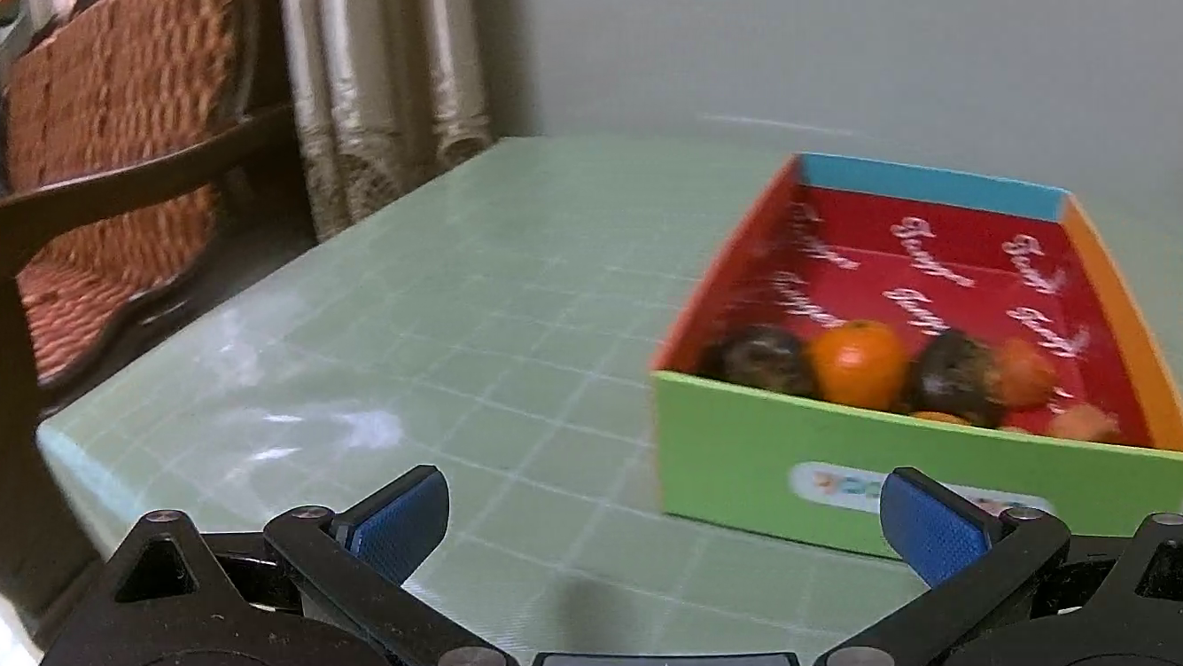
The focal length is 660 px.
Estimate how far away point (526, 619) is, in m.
0.175
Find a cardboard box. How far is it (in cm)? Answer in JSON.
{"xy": [906, 246], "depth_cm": 37.8}
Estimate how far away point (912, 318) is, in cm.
31.9
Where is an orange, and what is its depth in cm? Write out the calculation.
Position in the image: (861, 363)
Edge pixels: (809, 357), (907, 369)
Apparent span = sqrt((907 - 809)**2 + (369 - 357)**2) = 99 px
Real span ~ 3.7 cm
Depth = focal length * real span / apparent span = 660 * 3.7 / 99 = 24.7 cm
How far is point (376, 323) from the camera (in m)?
0.333
